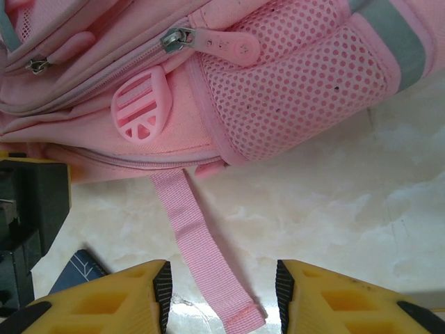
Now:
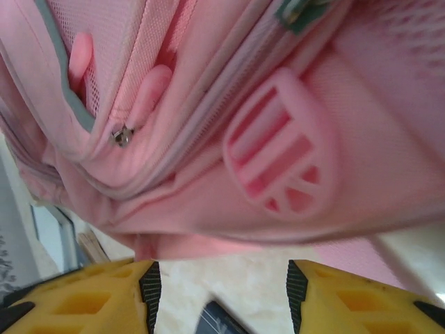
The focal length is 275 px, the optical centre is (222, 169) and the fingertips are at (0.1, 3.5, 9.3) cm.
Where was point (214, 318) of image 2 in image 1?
[83, 262]
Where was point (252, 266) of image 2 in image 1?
[129, 217]
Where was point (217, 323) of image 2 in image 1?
[84, 267]
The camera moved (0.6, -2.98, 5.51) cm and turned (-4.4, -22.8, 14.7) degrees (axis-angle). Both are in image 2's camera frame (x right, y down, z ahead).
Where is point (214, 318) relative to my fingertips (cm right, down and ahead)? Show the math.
In image 1: (83, 262)
Lens distortion: small
Without the rotation = (83, 262) rotated by (4.4, 22.8, -14.7) degrees = (225, 247)
Parallax in y = 247 - 318 = -71 px
Pixels from centre = 247 - 169 = 78 px
Depth = (focal length × move down - pixels from centre × move ahead) / parallax = (275 × (-2.98) - 78 × 5.51) / (-71) = (-819.5 - 429.78) / (-71) = -1249.28 / (-71) = 17.6 cm
Right of the camera = (x - centre x) × depth / focal length = (214 - 222) × 17.6 / 275 = -0.5 cm
Down from the camera = (y - centre y) × depth / focal length = (318 - 169) × 17.6 / 275 = 9.5 cm
From the fingertips = (right, down, depth) - fingertips = (-0.5, 9.5, 17.6) - (0.1, 3.5, 9.3) = (-0.6, 6.0, 8.3) cm
Would the fingertips close on that exact spot? no
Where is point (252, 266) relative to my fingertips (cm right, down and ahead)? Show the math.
In image 1: (129, 217)
Lens distortion: small
Without the rotation = (129, 217) rotated by (4.4, 22.8, -14.7) degrees = (253, 201)
Parallax in y = 201 - 266 = -65 px
Pixels from centre = 201 - 169 = 32 px
Depth = (focal length × move down - pixels from centre × move ahead) / parallax = (275 × (-2.98) - 32 × 5.51) / (-65) = (-819.5 - 176.32) / (-65) = -995.82 / (-65) = 15.3 cm
Right of the camera = (x - centre x) × depth / focal length = (252 - 222) × 15.3 / 275 = 1.7 cm
Down from the camera = (y - centre y) × depth / focal length = (266 - 169) × 15.3 / 275 = 5.4 cm
From the fingertips = (right, down, depth) - fingertips = (1.7, 5.4, 15.3) - (0.1, 3.5, 9.3) = (1.6, 1.9, 6.0) cm
Would the fingertips close on that exact spot? no
